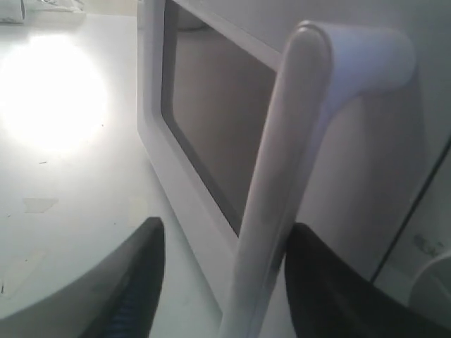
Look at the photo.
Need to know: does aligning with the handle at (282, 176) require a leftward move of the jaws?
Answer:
no
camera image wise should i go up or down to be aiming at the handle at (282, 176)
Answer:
up
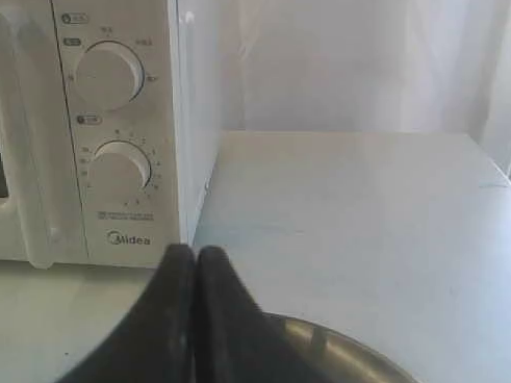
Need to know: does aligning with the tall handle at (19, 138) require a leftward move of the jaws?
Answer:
yes
